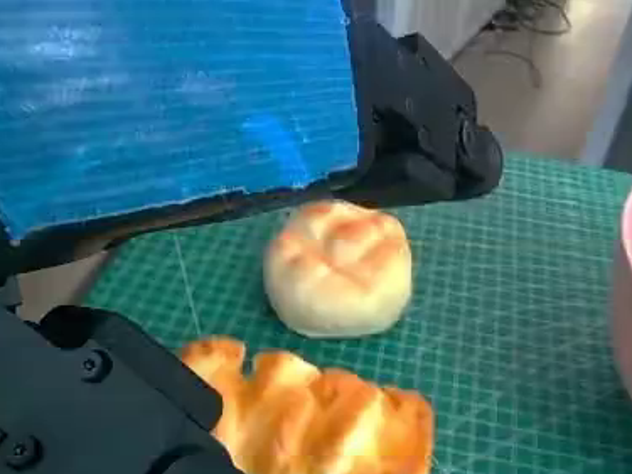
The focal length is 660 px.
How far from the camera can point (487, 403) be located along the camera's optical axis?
0.302 m

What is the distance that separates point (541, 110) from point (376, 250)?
2.042 meters

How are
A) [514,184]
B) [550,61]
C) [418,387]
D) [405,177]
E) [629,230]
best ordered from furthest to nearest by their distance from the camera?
[550,61] > [514,184] > [418,387] > [629,230] > [405,177]

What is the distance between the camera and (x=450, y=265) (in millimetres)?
383

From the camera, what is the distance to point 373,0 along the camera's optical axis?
1715 mm

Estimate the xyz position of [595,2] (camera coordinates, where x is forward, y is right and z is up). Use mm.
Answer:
(3135, 1330, 1112)

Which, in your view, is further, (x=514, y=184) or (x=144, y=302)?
(x=514, y=184)

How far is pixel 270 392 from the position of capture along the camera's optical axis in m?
0.250

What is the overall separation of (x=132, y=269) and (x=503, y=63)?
2.345 metres

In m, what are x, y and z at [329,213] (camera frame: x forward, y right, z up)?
(0.339, 0.007, 0.012)

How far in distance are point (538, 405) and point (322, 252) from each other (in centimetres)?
12.7

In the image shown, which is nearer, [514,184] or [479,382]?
[479,382]

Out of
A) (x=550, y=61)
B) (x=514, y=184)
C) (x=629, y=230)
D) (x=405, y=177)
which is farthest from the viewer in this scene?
(x=550, y=61)

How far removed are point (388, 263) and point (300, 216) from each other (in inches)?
1.96

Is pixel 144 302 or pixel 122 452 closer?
pixel 122 452

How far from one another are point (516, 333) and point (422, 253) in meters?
0.077

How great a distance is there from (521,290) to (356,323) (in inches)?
4.35

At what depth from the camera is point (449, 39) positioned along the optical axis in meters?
2.285

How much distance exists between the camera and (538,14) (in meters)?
2.916

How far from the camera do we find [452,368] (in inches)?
12.53

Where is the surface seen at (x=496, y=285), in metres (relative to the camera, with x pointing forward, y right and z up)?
(0.370, 0.103, -0.028)

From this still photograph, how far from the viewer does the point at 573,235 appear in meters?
0.414

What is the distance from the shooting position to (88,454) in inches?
3.14
